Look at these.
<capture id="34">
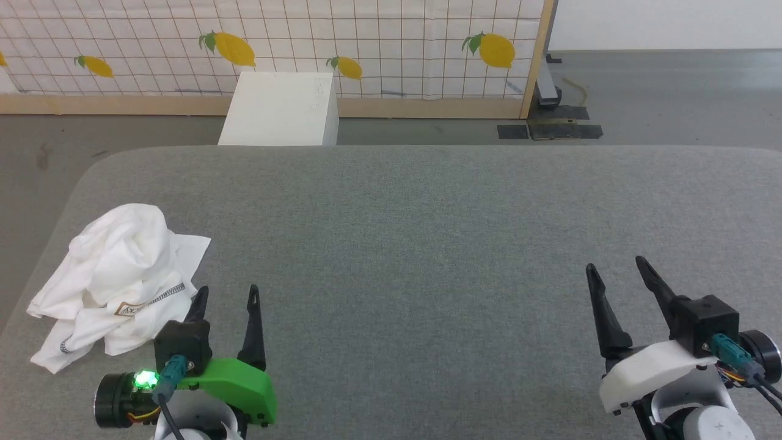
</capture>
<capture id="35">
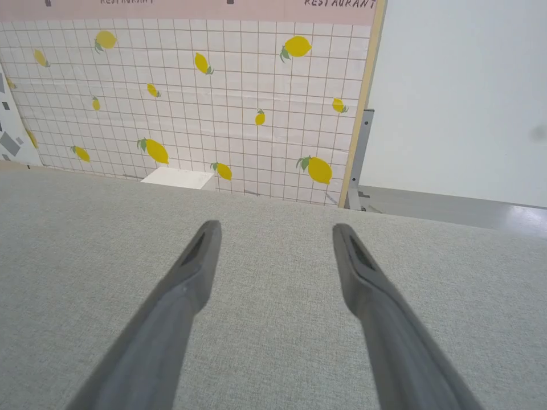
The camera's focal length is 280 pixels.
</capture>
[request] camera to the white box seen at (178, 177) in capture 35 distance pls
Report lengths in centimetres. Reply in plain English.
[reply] The image puts the white box seen at (178, 177) in capture 35 at a depth of 100 centimetres.
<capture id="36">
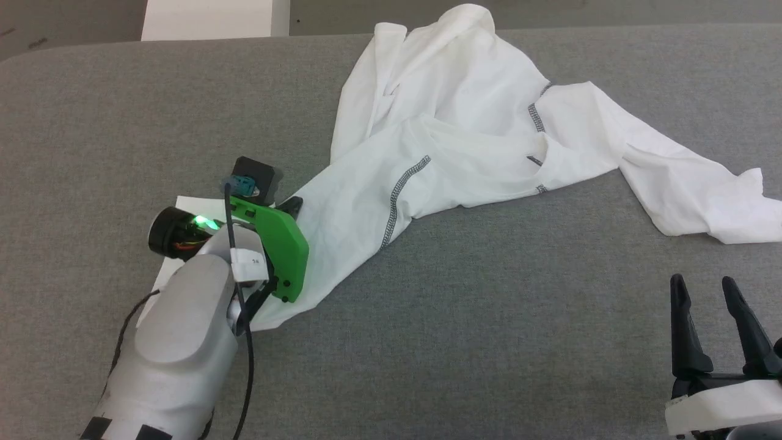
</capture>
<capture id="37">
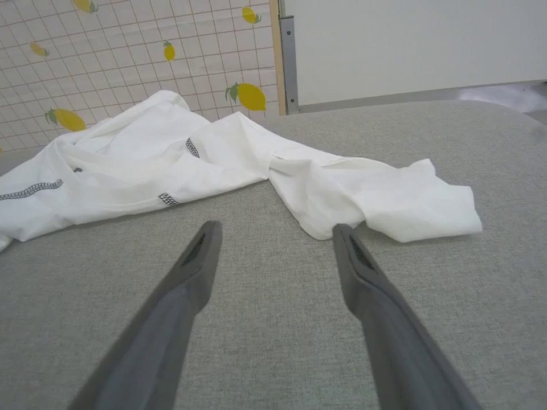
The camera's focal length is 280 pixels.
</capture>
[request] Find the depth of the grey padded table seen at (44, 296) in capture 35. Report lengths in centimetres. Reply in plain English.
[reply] The range from the camera to the grey padded table seen at (44, 296) in capture 35 is 26 centimetres.
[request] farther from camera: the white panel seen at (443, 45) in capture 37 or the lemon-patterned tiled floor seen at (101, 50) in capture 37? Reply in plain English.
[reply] Measured from the camera, the farther of the white panel seen at (443, 45) in capture 37 and the lemon-patterned tiled floor seen at (101, 50) in capture 37 is the white panel.
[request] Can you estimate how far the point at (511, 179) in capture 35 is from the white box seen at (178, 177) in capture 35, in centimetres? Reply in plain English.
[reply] A string stretched from the white box seen at (178, 177) in capture 35 to the point at (511, 179) in capture 35 would measure 120 centimetres.
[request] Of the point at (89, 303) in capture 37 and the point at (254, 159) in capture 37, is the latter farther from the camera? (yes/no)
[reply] Yes.
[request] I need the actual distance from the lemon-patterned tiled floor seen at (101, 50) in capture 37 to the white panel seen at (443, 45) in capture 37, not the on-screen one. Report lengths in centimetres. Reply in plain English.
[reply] The segment joining the lemon-patterned tiled floor seen at (101, 50) in capture 37 and the white panel seen at (443, 45) in capture 37 has a length of 109 centimetres.
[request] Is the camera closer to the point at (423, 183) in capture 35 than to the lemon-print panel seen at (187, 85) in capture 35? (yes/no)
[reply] No.
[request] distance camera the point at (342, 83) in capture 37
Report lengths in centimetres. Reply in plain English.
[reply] From where the picture was taken, the point at (342, 83) in capture 37 is about 102 centimetres away.
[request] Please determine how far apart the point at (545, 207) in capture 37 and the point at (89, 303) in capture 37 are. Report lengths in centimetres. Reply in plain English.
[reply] The point at (545, 207) in capture 37 and the point at (89, 303) in capture 37 sit about 36 centimetres from each other.
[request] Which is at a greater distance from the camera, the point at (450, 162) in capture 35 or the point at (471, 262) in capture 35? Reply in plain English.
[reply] Comparing how far the point at (450, 162) in capture 35 and the point at (471, 262) in capture 35 are from the camera, the farther is the point at (450, 162) in capture 35.
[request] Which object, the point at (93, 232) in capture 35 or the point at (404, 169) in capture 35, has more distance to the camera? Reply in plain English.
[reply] Out of the point at (93, 232) in capture 35 and the point at (404, 169) in capture 35, the one further from the camera is the point at (404, 169) in capture 35.
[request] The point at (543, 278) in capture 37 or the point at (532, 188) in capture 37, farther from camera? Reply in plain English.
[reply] Of the point at (543, 278) in capture 37 and the point at (532, 188) in capture 37, the camera is farther from the point at (532, 188) in capture 37.
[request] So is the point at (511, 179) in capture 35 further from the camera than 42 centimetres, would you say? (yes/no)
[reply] Yes.
